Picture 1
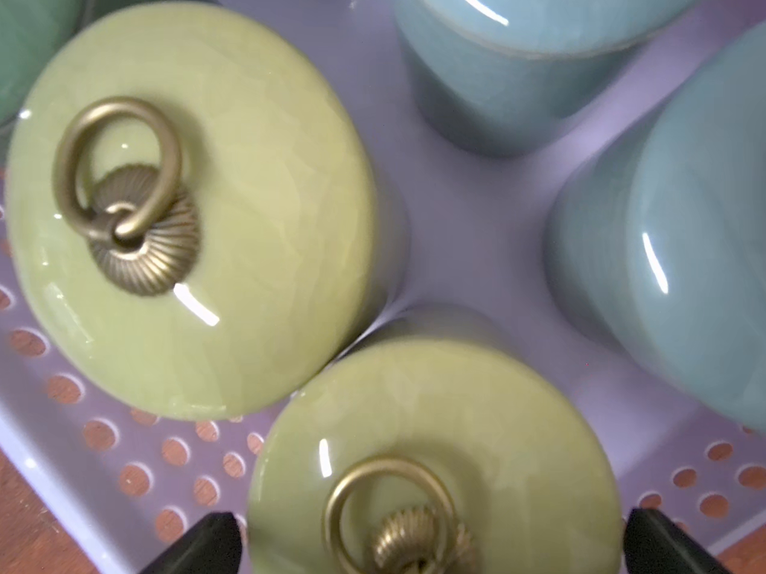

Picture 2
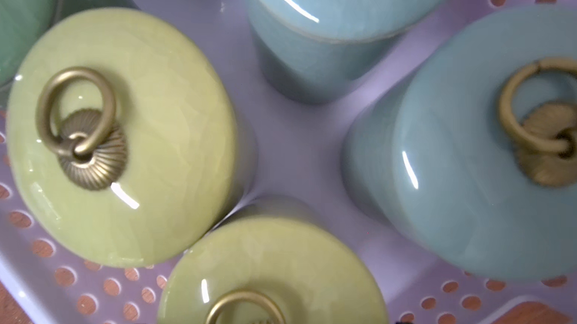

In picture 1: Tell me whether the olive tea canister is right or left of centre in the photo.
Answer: left
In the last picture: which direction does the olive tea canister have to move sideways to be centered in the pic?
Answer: right
